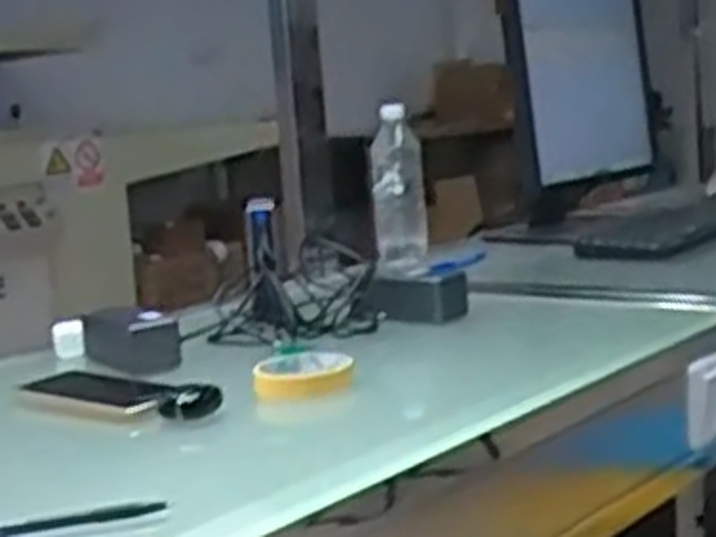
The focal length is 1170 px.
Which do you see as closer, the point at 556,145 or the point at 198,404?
the point at 198,404

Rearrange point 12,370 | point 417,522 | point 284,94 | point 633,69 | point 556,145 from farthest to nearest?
1. point 633,69
2. point 556,145
3. point 284,94
4. point 12,370
5. point 417,522

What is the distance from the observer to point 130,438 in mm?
895

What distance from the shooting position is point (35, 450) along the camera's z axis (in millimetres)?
895

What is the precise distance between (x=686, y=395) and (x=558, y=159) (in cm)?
57.1

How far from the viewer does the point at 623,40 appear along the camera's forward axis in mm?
1723

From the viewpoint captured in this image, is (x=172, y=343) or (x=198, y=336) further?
(x=198, y=336)

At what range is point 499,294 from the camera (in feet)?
4.855

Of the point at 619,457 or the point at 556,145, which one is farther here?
the point at 556,145

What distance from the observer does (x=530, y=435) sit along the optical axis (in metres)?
0.882

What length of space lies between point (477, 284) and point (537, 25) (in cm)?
35.0

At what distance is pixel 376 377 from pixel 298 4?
1.526 feet

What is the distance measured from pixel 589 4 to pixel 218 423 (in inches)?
38.41

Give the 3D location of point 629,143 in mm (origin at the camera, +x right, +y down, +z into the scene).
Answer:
(397, -183, 1731)

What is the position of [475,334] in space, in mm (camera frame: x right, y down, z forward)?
(147, 82, 1474)

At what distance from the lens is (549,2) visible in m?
1.554

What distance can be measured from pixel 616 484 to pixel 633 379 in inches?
3.51

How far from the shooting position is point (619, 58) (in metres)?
1.722

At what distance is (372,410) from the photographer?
1436 millimetres

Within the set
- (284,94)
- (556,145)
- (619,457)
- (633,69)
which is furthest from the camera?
(633,69)

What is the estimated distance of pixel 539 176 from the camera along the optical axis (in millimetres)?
1562

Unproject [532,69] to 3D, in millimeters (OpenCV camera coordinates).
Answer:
(228, -260, 1537)

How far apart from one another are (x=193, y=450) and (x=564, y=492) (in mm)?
296
